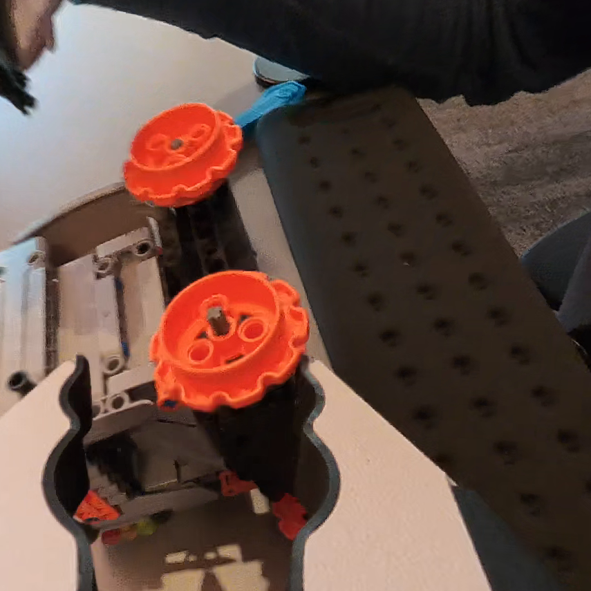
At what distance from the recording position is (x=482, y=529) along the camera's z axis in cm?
8.4

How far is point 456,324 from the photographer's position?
0.273 m

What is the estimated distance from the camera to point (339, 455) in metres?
0.097

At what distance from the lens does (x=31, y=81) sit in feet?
1.554

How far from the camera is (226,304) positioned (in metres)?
0.139

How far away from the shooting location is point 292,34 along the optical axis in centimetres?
35.9

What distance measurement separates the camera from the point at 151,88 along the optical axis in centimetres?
45.4

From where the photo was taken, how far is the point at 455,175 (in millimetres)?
341
